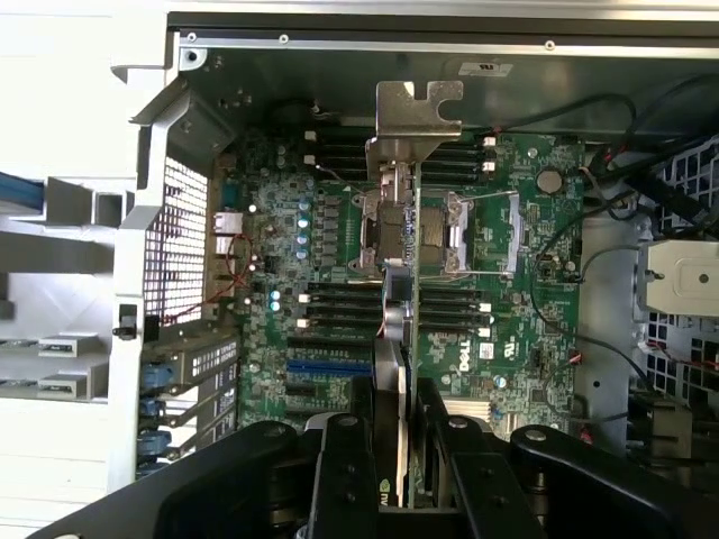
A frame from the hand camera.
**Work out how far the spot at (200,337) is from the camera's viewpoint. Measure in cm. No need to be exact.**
That's 32 centimetres.

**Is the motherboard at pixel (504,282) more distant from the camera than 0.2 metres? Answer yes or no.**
Yes

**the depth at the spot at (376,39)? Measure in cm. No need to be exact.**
The spot at (376,39) sits about 23 centimetres away.

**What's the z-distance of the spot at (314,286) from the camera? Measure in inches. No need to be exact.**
14 inches or so.

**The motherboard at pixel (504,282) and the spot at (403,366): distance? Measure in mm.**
About 251 millimetres.

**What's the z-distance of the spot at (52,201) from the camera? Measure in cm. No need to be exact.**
Roughly 37 centimetres.

